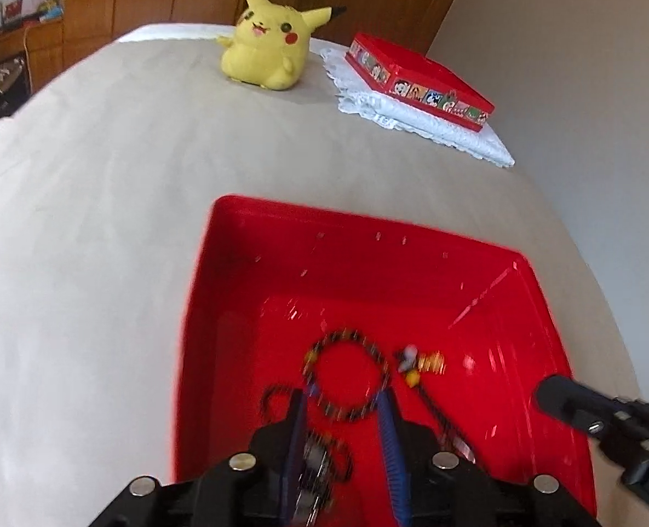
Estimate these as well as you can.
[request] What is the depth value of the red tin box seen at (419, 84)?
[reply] Roughly 49.4 cm.
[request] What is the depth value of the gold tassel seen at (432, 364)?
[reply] Roughly 23.7 cm.
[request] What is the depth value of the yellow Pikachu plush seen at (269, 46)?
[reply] Roughly 39.6 cm.
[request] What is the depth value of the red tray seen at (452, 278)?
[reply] Roughly 27.5 cm.
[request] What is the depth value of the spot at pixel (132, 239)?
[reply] Roughly 23.6 cm.
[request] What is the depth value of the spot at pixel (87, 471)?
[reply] Roughly 12.9 cm.
